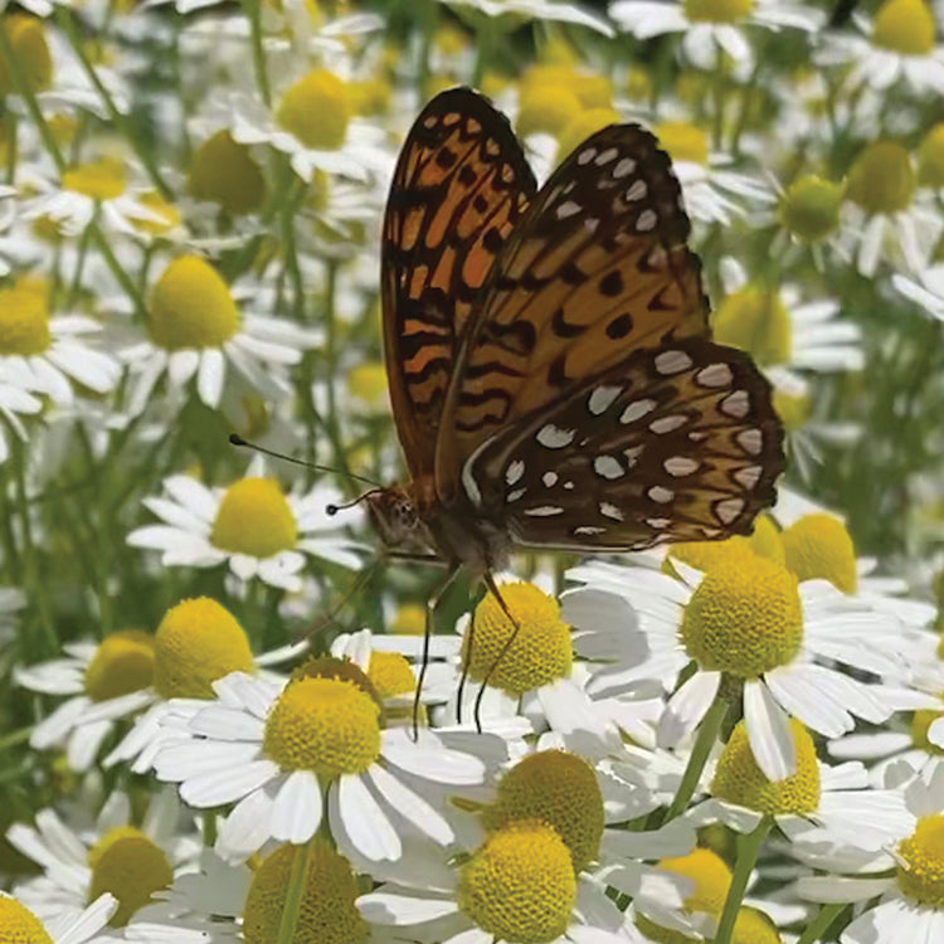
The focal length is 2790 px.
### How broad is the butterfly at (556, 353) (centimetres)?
That'd be about 3.4 centimetres.

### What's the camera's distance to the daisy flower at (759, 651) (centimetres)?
Roughly 18.5 centimetres.

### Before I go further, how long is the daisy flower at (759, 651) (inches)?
Around 1.0 inches long.

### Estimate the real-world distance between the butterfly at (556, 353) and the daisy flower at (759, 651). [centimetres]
I get 2.5 centimetres.

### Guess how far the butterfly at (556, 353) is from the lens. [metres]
Around 0.190 metres.

